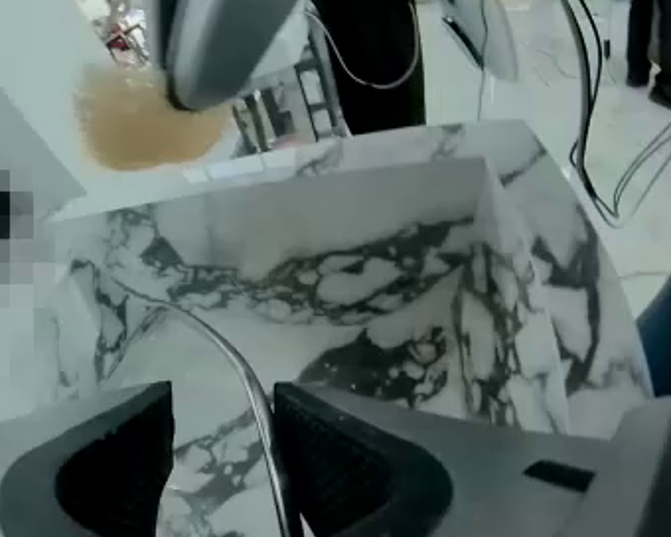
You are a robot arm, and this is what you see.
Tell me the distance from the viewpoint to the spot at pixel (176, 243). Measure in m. around 0.197 meters
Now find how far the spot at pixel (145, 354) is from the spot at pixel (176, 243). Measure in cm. around 17.4 centimeters
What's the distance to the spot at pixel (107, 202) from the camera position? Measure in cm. around 17.6 centimeters
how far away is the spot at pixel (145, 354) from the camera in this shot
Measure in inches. around 11.1 inches
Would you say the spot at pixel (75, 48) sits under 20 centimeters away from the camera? no
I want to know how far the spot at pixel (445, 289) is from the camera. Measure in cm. around 21.9 centimeters
